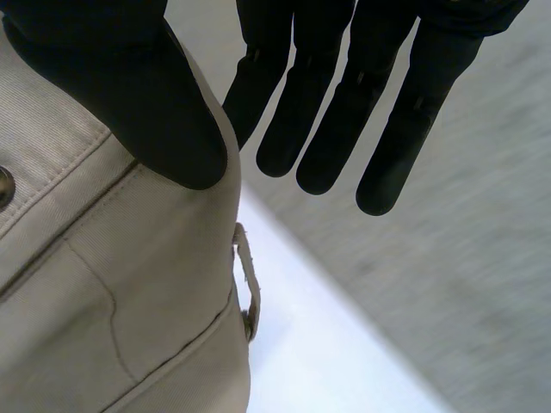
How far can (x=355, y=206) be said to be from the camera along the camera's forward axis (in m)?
0.597

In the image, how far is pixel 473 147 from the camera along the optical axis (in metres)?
0.505

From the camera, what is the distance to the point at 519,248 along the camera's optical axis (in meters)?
0.486

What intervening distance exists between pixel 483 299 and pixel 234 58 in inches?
24.68

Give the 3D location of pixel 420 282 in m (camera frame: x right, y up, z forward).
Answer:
(0.243, -0.130, 0.553)

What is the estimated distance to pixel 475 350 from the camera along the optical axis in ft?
1.709

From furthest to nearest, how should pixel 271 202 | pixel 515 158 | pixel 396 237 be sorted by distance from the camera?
pixel 271 202
pixel 396 237
pixel 515 158

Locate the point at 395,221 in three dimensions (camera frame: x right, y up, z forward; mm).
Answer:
(206, -30, 567)

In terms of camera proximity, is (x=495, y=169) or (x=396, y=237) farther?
(x=396, y=237)

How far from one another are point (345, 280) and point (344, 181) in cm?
17.8

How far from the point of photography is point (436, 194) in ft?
1.751

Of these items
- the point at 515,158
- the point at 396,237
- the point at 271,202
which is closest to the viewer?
the point at 515,158

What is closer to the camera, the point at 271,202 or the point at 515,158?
the point at 515,158

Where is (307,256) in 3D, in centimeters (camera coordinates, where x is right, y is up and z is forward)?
(6.6, -9.9, 63.3)

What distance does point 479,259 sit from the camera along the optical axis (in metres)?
0.510

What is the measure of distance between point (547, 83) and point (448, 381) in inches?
18.47

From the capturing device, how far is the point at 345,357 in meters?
0.460

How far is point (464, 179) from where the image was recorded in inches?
20.24

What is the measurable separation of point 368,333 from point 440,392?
150 mm

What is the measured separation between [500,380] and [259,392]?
0.409 meters

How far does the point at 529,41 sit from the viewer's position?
18.35 inches

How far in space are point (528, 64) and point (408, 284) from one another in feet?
1.202
